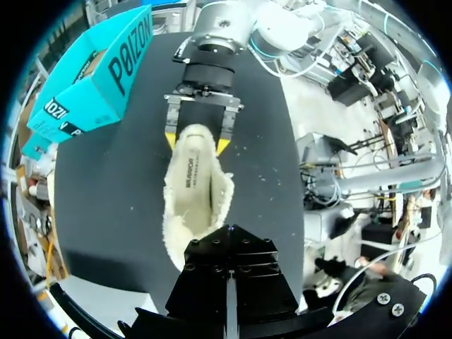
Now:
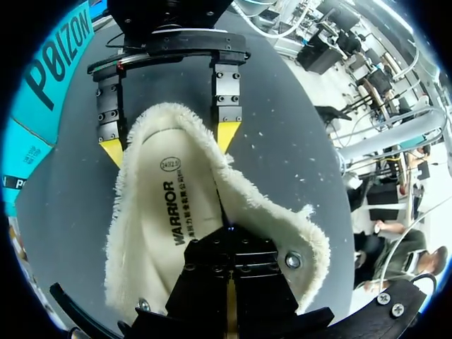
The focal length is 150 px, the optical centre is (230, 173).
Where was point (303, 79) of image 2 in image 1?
[328, 108]
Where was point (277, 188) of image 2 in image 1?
[245, 180]
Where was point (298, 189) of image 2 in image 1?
[259, 185]
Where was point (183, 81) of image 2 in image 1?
[210, 109]
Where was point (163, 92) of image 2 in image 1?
[197, 114]
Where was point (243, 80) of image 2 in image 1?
[246, 114]
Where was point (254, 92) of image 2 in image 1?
[250, 123]
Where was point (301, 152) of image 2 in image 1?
[269, 165]
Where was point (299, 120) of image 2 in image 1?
[276, 145]
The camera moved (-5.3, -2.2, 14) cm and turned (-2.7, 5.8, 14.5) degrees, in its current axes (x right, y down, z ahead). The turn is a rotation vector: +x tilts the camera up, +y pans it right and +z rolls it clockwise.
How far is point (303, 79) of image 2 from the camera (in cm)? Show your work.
In image 1: (328, 108)
Lens distortion: too large to triangulate
Depth by eye ≈ 145.2 cm
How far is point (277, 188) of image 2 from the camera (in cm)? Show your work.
In image 1: (245, 180)
Lens distortion: small
Corrected for the turn = (245, 180) rotated by (2.7, -5.8, -14.5) degrees = (230, 171)
Shift in x = 230 - 277 = -47 px
Pixels from centre = 230 - 230 = 0 px
Depth = (focal length * move right - pixels from centre * move ahead) / shift = (150 * (-5.3) - 0 * 14) / (-47) = (-795 - 0) / (-47) = -795 / (-47) = 16.9 cm
